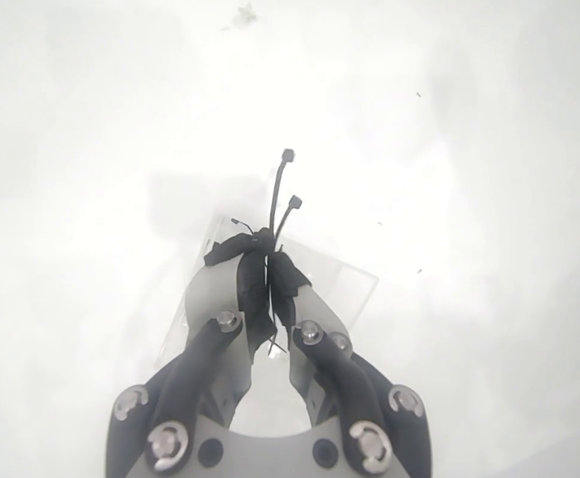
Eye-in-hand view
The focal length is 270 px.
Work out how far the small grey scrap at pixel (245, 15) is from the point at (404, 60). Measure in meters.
The estimated distance from the point at (404, 60) to the small grey scrap at pixel (245, 15) is 0.094 meters.
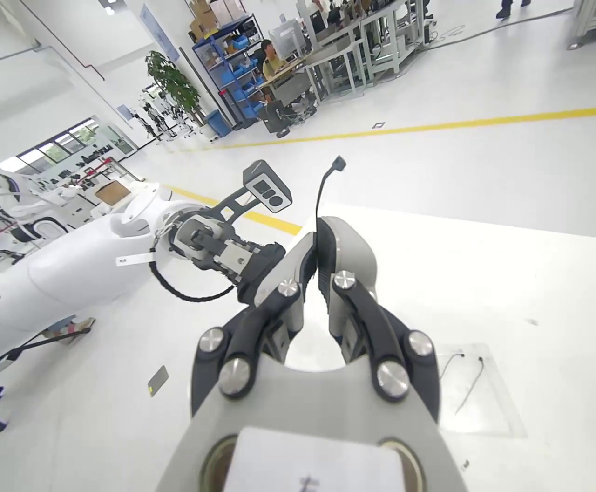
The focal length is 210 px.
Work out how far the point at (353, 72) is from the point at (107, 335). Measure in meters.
The estimated distance from the point at (107, 335) to the point at (353, 72) is 4.631 meters.
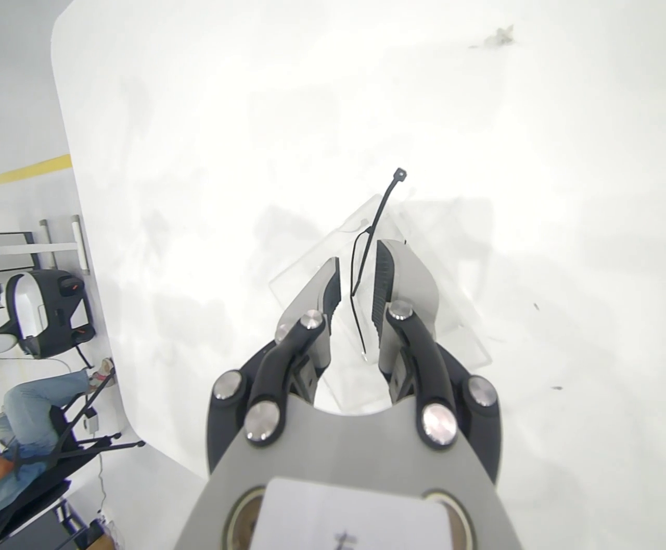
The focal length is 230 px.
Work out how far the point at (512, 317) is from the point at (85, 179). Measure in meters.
The estimated distance from the point at (85, 179) to the point at (512, 317) is 0.517 meters.
